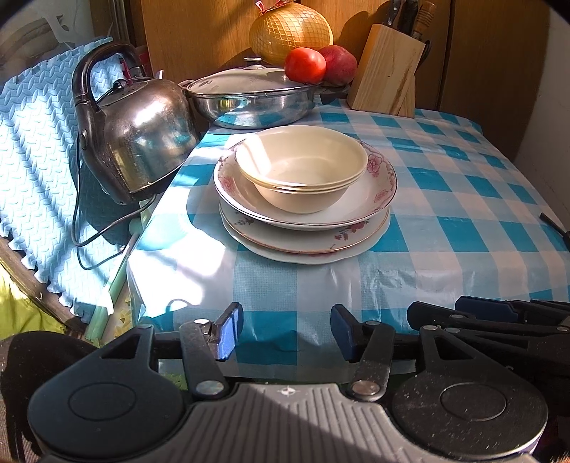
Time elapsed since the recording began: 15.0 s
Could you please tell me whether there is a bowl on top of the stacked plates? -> Yes, there is a cream-coloured bowl on top of the stack.
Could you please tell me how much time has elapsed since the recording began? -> 15.0 s
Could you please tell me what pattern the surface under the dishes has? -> Blue and white checks
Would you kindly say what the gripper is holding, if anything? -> The gripper does not appear to be holding anything.
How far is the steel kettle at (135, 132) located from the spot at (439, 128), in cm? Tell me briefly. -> Approximately 61.7 centimetres.
